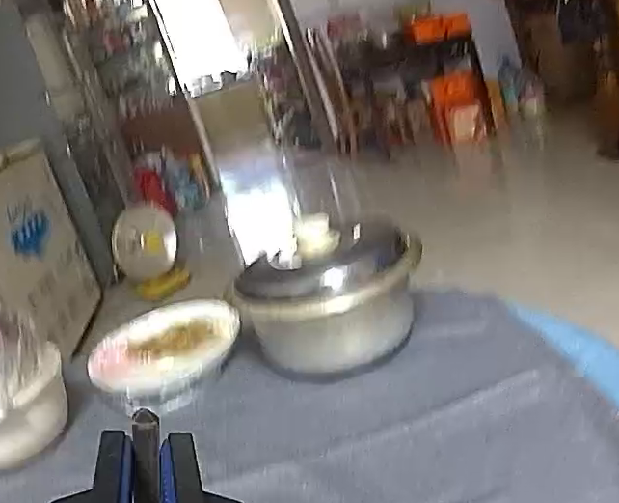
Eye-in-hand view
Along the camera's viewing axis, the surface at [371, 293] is 0.57 meters out.
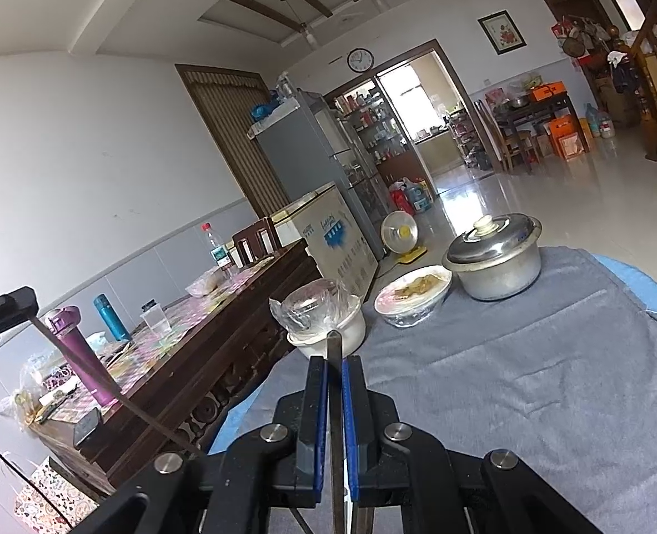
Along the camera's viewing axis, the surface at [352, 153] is 3.70 meters out.
